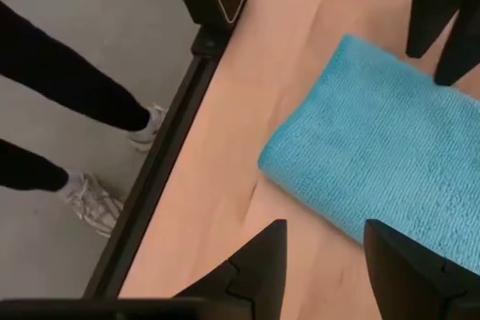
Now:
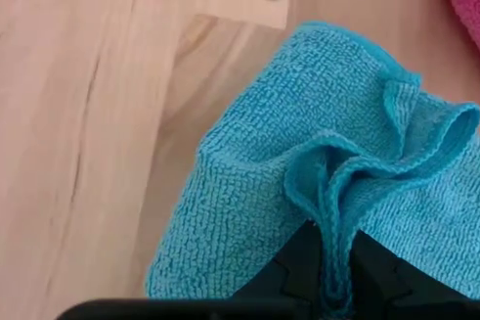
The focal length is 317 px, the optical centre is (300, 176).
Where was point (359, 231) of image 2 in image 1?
on the gripper
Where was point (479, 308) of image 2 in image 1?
on the gripper
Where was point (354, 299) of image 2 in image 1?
on the gripper
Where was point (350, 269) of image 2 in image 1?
on the gripper
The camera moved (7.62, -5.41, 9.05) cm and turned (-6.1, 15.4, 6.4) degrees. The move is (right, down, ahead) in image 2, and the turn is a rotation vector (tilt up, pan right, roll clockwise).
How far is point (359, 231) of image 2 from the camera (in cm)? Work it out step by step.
Same point in image 1: it moves with the camera, so can't triangulate
Depth by eye ≈ 9.3 cm
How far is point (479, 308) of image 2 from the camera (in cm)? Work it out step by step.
Same point in image 1: it moves with the camera, so can't triangulate
Depth by eye ≈ 3.6 cm
